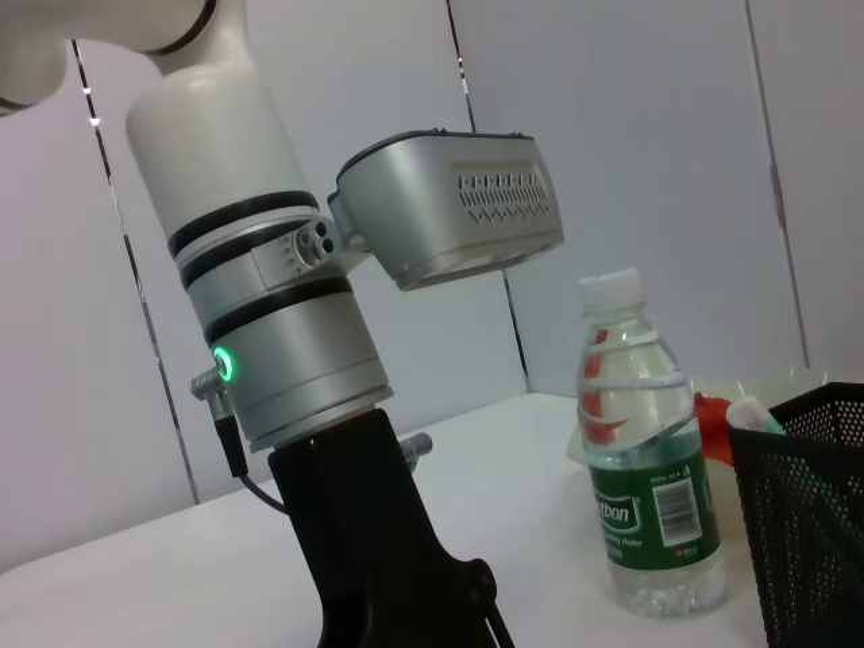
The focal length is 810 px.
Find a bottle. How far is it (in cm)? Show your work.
Location: (637, 419)
Edges: (607, 276), (678, 614)
Size in pixels = sqrt((678 - 607)^2 + (614 - 276)^2) = 345 px
Real size ≈ 17.6 cm
Distance = focal length * real size / size in pixels = 810 * 17.6 / 345 = 41.3 cm
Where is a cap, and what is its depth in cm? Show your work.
Location: (613, 290)
Edges: (580, 298), (640, 285)
Size in pixels = sqrt((640 - 580)^2 + (298 - 285)^2) = 61 px
Real size ≈ 3.0 cm
Distance = focal length * real size / size in pixels = 810 * 3.0 / 61 = 39.8 cm
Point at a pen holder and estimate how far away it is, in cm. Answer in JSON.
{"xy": [799, 478], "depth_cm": 32.7}
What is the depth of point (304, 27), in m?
0.882
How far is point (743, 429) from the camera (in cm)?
34.6
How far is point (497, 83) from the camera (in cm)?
90.3
